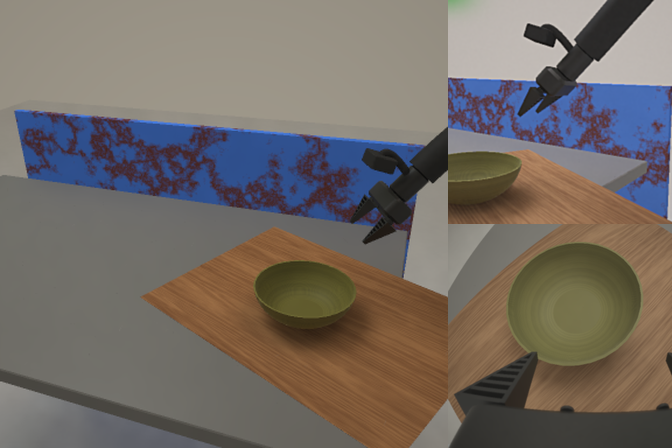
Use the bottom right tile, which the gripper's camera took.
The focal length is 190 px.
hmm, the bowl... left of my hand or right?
left
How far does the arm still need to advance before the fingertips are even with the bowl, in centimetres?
17.9 cm
